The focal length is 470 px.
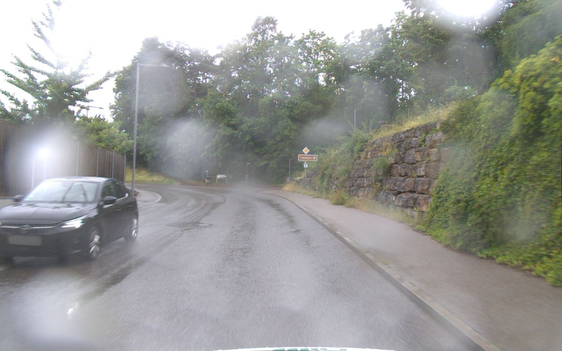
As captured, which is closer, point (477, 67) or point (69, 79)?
point (69, 79)

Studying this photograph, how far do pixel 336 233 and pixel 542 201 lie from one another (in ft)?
18.6

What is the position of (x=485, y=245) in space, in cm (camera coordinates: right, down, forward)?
(355, 124, 839)

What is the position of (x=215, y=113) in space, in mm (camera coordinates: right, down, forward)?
(-9154, -7311, 61430)

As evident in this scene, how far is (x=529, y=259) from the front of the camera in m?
7.39

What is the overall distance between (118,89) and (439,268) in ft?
249

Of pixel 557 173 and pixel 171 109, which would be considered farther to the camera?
pixel 171 109

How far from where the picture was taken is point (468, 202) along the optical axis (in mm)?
8766

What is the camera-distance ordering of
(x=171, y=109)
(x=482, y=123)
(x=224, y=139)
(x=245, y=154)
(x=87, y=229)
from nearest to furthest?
(x=87, y=229) → (x=482, y=123) → (x=245, y=154) → (x=224, y=139) → (x=171, y=109)

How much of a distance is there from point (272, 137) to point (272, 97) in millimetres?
5627

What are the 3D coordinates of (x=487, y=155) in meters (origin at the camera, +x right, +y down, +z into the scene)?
(4.21, -0.34, 9.85)

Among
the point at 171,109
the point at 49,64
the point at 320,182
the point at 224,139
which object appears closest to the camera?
the point at 49,64

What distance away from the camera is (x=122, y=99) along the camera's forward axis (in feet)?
246

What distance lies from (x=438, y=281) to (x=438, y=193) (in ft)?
20.8

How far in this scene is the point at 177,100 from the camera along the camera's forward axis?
2763 inches

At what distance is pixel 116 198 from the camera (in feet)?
32.2

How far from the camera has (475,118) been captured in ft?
36.1

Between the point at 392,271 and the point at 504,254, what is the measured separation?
2145 millimetres

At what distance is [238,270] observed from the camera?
7.75 m

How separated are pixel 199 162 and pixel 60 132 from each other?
128 feet

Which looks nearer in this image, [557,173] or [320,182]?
[557,173]

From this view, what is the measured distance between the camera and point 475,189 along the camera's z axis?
8855 millimetres

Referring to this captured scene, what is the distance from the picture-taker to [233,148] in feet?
187
